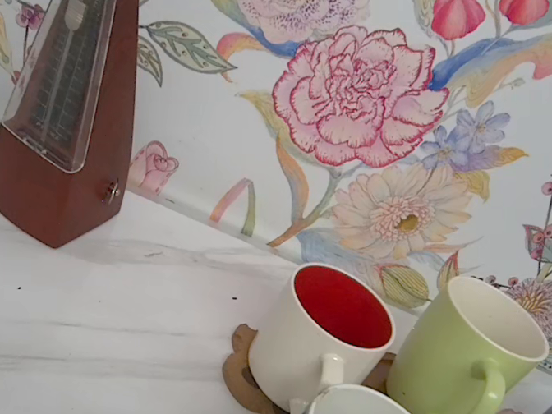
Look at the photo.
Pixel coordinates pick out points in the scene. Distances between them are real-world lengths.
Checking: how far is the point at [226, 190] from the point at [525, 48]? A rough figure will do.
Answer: ~30 cm
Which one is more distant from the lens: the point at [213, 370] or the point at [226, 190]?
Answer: the point at [226, 190]
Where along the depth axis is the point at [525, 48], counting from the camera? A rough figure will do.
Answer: ~57 cm
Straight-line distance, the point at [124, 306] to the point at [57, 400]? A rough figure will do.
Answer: ~11 cm
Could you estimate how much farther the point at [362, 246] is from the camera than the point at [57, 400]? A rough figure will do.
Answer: ~32 cm
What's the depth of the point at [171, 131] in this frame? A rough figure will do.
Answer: ~59 cm
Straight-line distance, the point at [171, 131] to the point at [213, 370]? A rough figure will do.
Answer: ~27 cm
